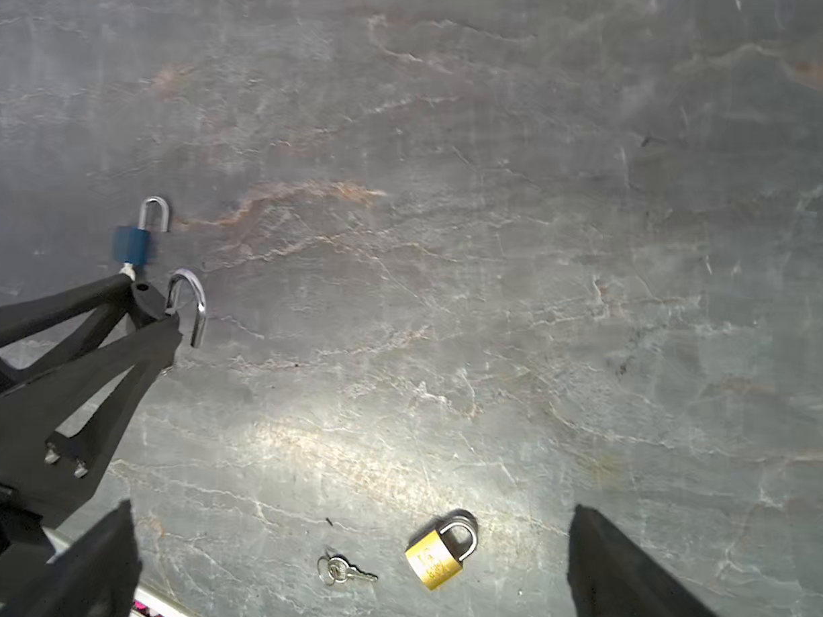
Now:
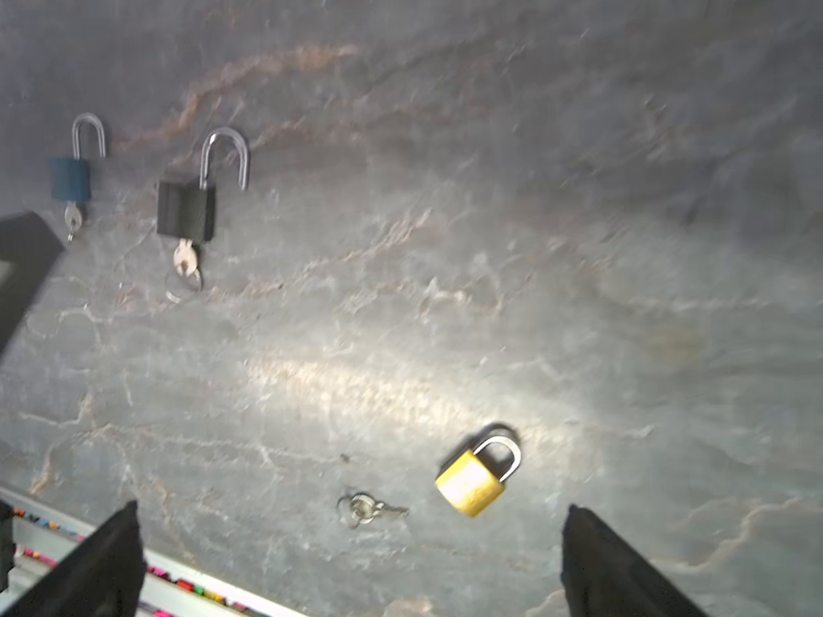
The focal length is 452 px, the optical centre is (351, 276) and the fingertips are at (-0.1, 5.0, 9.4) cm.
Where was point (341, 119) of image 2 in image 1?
[366, 243]
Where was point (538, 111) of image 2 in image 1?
[517, 268]
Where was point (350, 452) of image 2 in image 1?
[334, 517]
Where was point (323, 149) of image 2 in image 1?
[348, 263]
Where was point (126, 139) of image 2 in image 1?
[186, 222]
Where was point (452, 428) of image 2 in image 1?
[423, 508]
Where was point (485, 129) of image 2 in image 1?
[477, 274]
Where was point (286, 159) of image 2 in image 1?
[317, 264]
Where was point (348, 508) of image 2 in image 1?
[326, 567]
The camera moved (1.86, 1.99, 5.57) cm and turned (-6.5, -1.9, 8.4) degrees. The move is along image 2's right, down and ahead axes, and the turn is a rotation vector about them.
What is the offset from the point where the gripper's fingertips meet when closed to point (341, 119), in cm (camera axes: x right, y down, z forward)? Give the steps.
Same point in image 1: (366, 243)
Lens distortion: small, but non-square pixels can throw off triangulation
Depth ≈ 22.5 cm
Right of the camera ≈ -0.5 cm
Down from the camera ≈ -7.3 cm
Offset = (right, down, depth) - fingertips = (-0.5, -7.3, 22.5) - (-0.1, 5.0, 9.4) = (-0.4, -12.3, 13.1) cm
Between the fingers? no
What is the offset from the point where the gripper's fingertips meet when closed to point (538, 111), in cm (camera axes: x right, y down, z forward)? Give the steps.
Same point in image 1: (517, 268)
Lens distortion: small, but non-square pixels can throw off triangulation
Depth ≈ 19.7 cm
Right of the camera ≈ 8.1 cm
Down from the camera ≈ -6.7 cm
Offset = (right, down, depth) - fingertips = (8.1, -6.7, 19.7) - (-0.1, 5.0, 9.4) = (8.2, -11.7, 10.3) cm
Between the fingers? no
